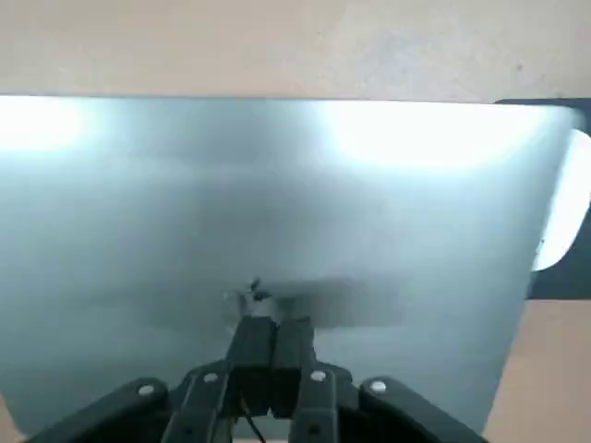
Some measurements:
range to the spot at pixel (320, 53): 248 millimetres.
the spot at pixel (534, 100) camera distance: 254 millimetres.
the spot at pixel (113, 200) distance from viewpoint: 163 millimetres.
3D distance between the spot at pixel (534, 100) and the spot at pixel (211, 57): 233 millimetres.
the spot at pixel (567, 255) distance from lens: 292 millimetres.
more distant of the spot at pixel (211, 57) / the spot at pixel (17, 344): The spot at pixel (211, 57).
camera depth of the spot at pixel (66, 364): 200 millimetres.
